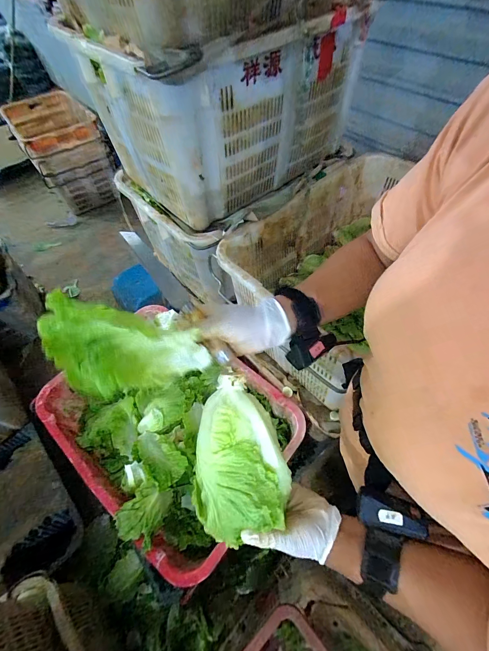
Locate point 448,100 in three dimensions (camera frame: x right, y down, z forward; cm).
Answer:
(70.7, -77.9, 100.9)

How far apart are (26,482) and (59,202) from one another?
1.904 m

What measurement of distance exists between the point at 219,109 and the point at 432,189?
466 mm

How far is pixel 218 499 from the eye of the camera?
0.308 meters

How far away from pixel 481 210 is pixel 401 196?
0.432 feet

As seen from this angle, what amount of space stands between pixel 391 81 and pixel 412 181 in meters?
1.010

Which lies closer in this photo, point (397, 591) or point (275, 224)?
point (397, 591)

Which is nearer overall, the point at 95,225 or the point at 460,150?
the point at 460,150

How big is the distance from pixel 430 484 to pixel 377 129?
4.149 ft

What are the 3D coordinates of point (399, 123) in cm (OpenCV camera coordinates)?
(56.9, -74.0, 107.1)

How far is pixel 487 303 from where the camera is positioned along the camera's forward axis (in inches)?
7.69

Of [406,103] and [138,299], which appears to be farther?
[138,299]

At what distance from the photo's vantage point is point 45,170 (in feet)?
6.015

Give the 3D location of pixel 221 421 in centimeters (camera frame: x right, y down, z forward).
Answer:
(-2.5, 10.4, 32.1)

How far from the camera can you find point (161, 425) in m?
0.812

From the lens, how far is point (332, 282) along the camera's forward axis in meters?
0.399

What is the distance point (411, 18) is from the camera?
33.71 inches

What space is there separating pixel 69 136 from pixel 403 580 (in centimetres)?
237.6

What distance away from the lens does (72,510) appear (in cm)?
104.3

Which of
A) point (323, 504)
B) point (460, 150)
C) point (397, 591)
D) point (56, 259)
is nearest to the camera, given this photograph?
point (460, 150)

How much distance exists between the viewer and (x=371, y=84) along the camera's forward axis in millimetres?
985

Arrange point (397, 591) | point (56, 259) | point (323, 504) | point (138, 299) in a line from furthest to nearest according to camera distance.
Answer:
1. point (56, 259)
2. point (138, 299)
3. point (323, 504)
4. point (397, 591)

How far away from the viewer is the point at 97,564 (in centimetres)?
99.7
